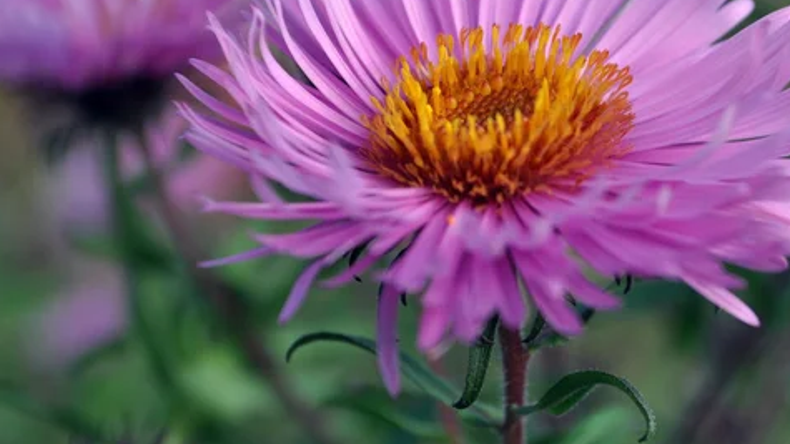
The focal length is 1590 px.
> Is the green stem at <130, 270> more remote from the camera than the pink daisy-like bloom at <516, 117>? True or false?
true
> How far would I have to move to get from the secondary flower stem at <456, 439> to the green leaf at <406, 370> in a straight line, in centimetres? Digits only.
1.7
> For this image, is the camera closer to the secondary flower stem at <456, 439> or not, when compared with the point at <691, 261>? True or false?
false
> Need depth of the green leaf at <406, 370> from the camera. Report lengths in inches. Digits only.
3.7
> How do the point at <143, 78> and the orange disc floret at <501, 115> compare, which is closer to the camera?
orange disc floret at <501, 115>
